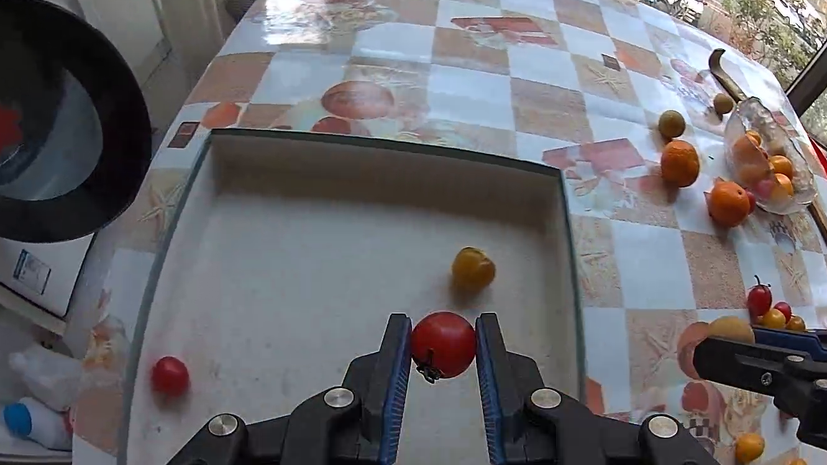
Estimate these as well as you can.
**Question:** Do you think the yellow cherry tomato at pixel [473, 268] or the red cherry tomato at pixel [443, 342] is closer to the camera?
(a) the red cherry tomato
(b) the yellow cherry tomato
**Answer:** (a) the red cherry tomato

**Question:** Looking at the yellow cherry tomato at pixel [473, 268], how wide is it?
(a) 0.006 metres
(b) 0.012 metres
(c) 0.046 metres
(d) 0.024 metres
**Answer:** (d) 0.024 metres

**Question:** Give me the range from the camera to the shallow grey-edged tray at pixel [567, 236].
(a) 0.130 metres
(b) 0.194 metres
**Answer:** (b) 0.194 metres

